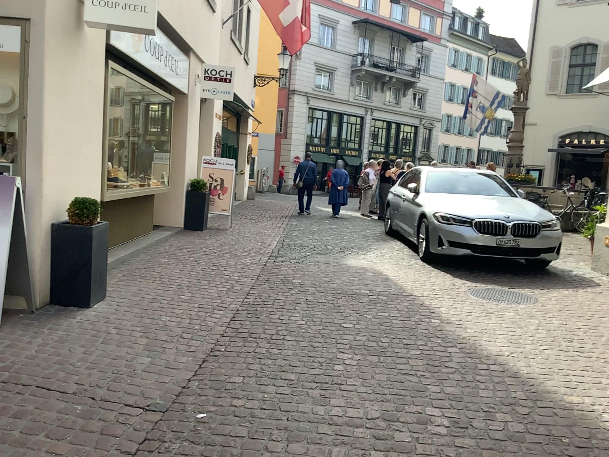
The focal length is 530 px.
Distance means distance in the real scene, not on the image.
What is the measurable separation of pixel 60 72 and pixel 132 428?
2.98 metres

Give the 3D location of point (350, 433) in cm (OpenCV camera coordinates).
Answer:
(23, 103, 268)

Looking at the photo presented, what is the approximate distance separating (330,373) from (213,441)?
3.49 ft

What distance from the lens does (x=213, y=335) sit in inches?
160

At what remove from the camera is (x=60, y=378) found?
10.2ft

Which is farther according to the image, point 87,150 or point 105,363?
point 87,150

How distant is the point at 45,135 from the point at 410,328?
332 cm

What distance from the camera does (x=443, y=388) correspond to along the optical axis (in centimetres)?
325

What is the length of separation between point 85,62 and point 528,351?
14.1 feet

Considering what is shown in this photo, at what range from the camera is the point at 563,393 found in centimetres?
324

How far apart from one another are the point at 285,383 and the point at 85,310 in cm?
200

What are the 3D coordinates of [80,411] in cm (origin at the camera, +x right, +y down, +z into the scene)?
(-117, 95, 276)

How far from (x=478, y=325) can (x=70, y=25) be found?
419 cm

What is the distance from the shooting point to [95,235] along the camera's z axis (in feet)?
14.3

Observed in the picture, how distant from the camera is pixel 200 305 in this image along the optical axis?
15.7ft

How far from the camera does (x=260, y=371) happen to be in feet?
11.3

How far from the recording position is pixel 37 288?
4.27 m

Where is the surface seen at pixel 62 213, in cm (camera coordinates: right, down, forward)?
(-205, -13, 448)

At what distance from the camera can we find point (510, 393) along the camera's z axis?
10.5 feet

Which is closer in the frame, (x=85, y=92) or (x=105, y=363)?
(x=105, y=363)
